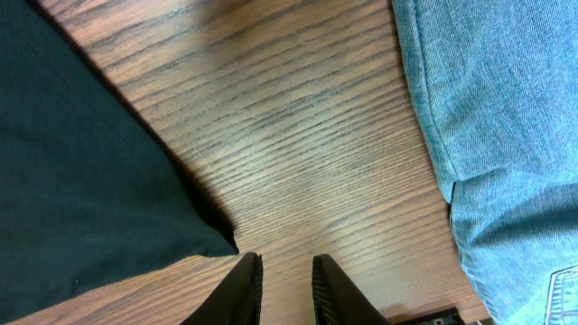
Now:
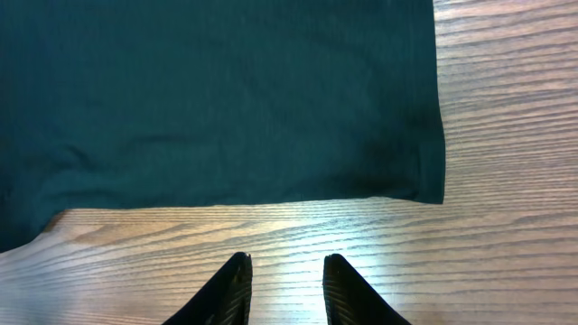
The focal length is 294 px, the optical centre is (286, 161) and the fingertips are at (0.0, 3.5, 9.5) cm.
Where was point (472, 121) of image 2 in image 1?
[230, 159]
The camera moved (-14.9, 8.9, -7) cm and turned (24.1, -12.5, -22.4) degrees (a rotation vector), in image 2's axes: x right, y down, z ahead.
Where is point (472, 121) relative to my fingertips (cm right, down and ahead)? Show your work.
In image 1: (230, 159)
Lens distortion: small
Corrected for the turn = (230, 159) rotated by (-24.1, 12.5, 22.4) degrees = (272, 275)
Disparity in x = 272 - 472 = -200 px
Pixels from centre = 272 - 286 = -14 px
Depth = (focal length × move right - pixels from centre × move ahead) / disparity = (294 × (-14.9) - (-14) × (-7)) / (-200) = (-4380.6 - 98) / (-200) = -4478.6 / (-200) = 22.4 cm
Right of the camera ≈ 14.4 cm
Down from the camera ≈ -3.1 cm
Offset = (right, down, depth) - fingertips = (14.4, -3.1, 22.4) - (0.0, 3.5, 9.5) = (14.4, -6.6, 12.9) cm
Between the fingers? no
